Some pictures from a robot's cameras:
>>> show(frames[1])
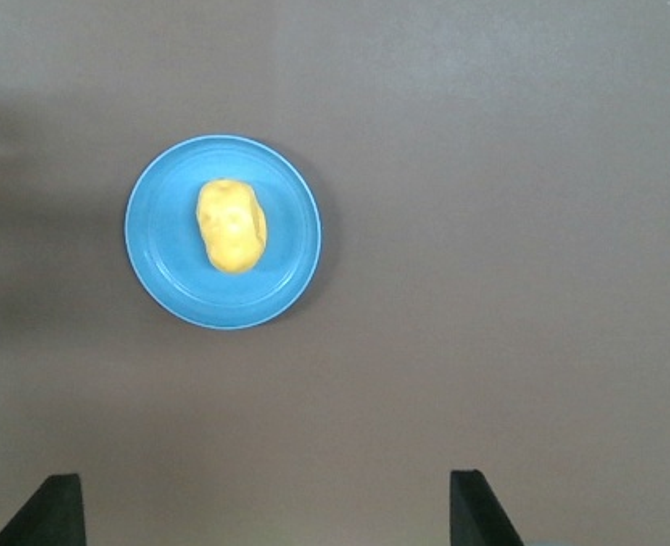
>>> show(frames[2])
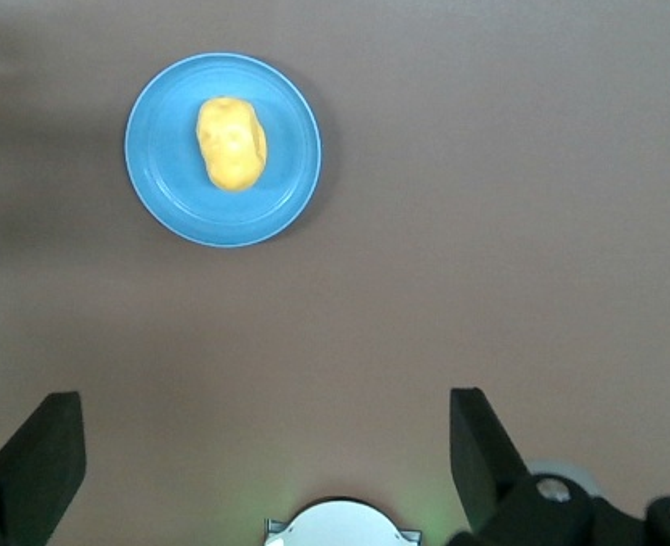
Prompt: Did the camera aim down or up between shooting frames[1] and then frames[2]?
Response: down

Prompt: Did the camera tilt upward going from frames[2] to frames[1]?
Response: yes

